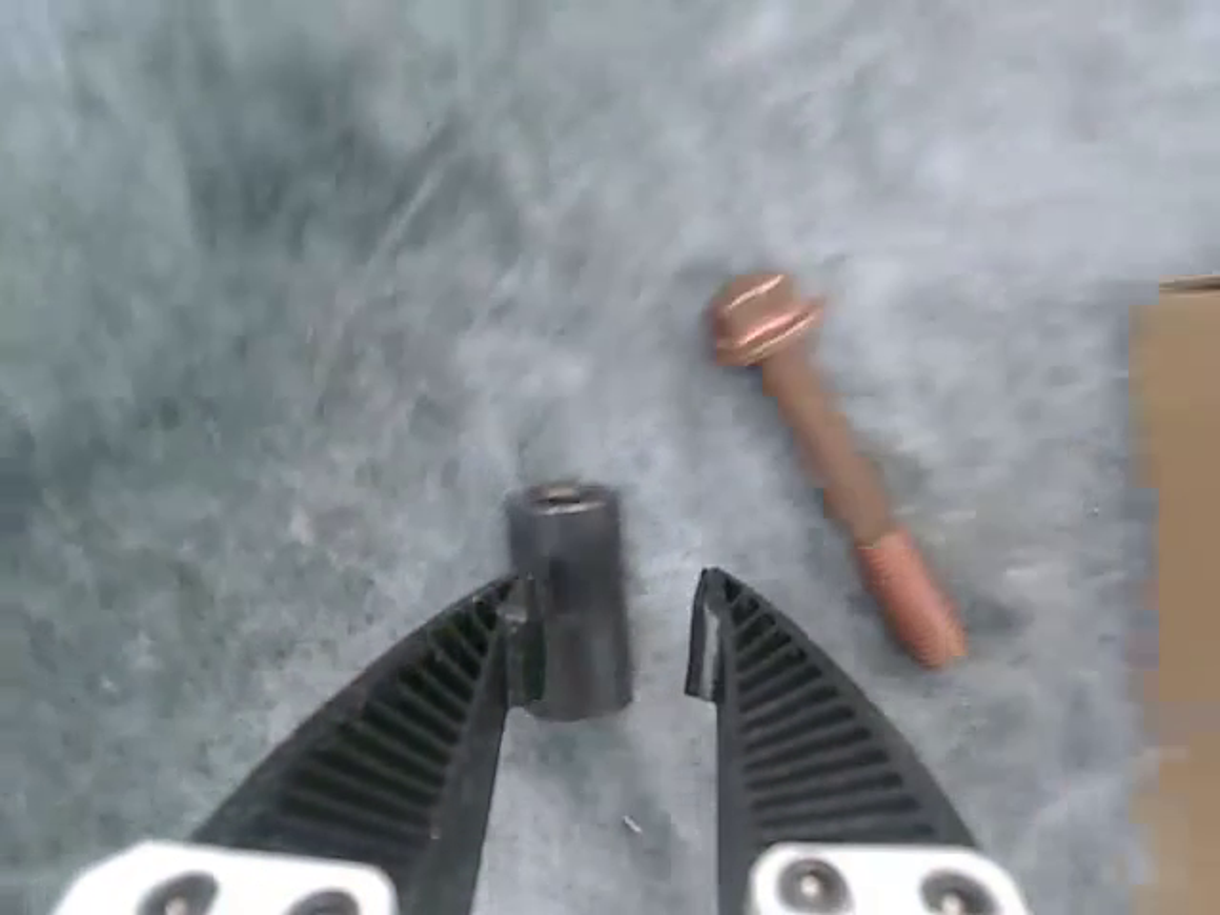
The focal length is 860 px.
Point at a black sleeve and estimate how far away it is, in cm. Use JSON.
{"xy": [569, 597], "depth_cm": 12.7}
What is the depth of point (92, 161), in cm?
12.3
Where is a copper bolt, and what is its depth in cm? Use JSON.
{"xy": [833, 464], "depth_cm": 13.8}
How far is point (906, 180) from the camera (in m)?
0.146
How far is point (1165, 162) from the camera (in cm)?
15.6
